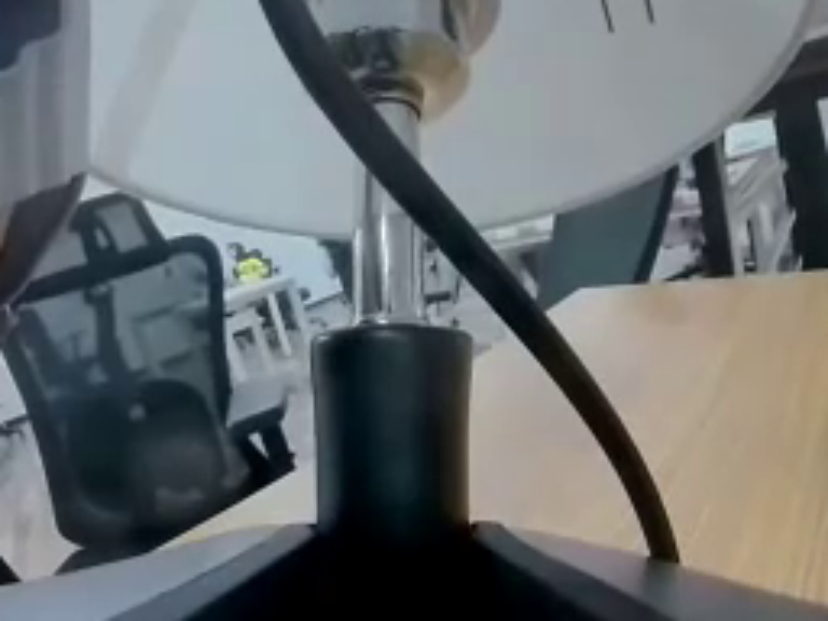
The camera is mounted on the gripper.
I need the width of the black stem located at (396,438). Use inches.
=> That'd be about 1.2 inches.
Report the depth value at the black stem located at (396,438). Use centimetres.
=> 9.5 centimetres from the camera.
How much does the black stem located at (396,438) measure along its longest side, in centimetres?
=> 4.6 centimetres, roughly.
